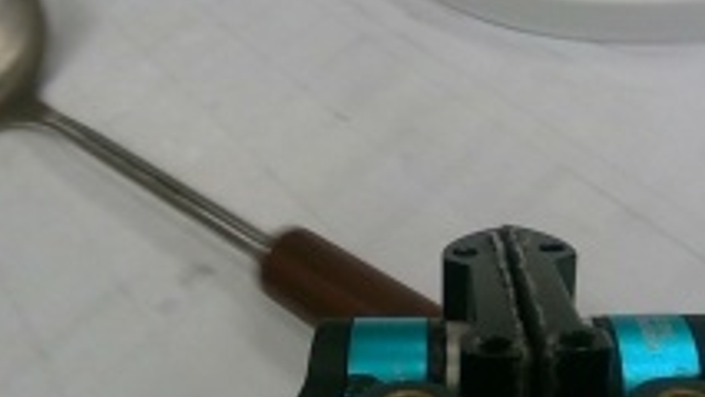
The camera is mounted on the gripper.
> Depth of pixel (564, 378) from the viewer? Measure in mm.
Roughly 71 mm
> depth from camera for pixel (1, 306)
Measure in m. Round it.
Roughly 0.20 m
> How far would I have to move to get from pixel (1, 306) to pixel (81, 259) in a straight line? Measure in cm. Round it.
Roughly 2 cm
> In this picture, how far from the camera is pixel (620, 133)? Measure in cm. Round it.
Roughly 16 cm
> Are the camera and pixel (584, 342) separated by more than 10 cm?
No
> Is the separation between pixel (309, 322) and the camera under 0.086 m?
No
